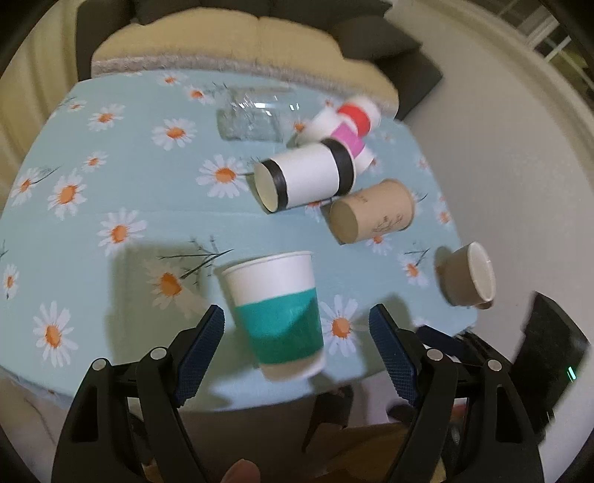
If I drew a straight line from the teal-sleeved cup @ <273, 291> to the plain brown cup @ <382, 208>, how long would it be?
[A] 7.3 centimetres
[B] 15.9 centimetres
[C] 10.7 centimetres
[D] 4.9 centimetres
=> B
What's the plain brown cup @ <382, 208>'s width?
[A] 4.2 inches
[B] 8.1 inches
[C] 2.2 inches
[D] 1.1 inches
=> C
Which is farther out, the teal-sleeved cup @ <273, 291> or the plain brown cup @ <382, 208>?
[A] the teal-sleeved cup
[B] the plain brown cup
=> B
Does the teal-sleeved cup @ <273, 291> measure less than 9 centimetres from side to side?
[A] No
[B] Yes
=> B
